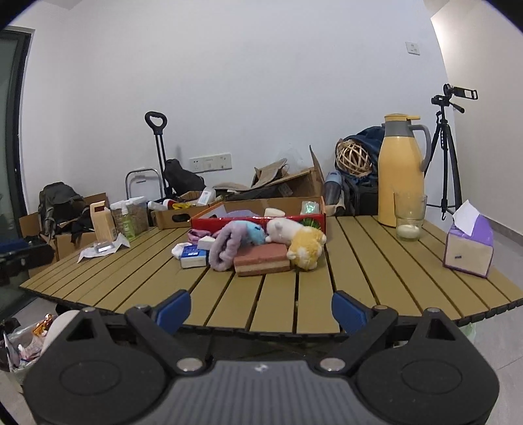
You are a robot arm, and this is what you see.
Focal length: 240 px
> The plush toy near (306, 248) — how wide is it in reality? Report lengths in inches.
2.2 inches
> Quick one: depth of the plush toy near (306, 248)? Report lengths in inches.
16.0 inches
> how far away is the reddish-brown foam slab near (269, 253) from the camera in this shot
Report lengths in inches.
17.3 inches
